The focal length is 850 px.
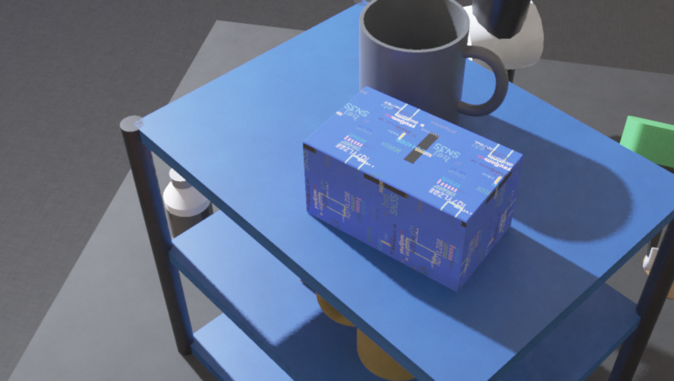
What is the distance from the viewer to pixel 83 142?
7.621 feet

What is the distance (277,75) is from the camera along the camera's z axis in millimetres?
760

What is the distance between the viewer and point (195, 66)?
131.9 cm

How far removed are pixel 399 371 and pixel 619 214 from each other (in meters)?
0.219

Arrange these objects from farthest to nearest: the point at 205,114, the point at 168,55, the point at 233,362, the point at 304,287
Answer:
1. the point at 168,55
2. the point at 233,362
3. the point at 304,287
4. the point at 205,114

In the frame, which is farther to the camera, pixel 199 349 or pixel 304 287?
pixel 199 349

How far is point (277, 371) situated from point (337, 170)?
0.390 m

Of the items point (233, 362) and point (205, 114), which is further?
point (233, 362)

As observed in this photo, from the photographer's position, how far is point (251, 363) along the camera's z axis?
2.998 ft

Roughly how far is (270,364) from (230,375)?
0.045 metres

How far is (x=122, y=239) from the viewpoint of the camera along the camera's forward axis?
3.495ft

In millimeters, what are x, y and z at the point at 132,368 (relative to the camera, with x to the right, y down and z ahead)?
(-225, 196, 930)

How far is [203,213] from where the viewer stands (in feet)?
3.299

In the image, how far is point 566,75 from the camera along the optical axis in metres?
1.288

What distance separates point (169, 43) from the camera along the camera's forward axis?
2.648 m

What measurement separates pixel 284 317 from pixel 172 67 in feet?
6.272

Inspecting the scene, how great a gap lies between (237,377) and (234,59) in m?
0.594

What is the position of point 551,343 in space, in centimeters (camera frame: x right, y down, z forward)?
(18.8, 13.4, 73.9)

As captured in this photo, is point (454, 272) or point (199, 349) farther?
point (199, 349)

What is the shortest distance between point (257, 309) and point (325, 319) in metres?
0.063

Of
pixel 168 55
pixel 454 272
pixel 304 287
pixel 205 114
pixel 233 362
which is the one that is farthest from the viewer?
pixel 168 55

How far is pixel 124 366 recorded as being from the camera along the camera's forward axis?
0.932 meters

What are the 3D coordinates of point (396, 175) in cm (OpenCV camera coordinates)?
(3.9, -1.0, 56.2)
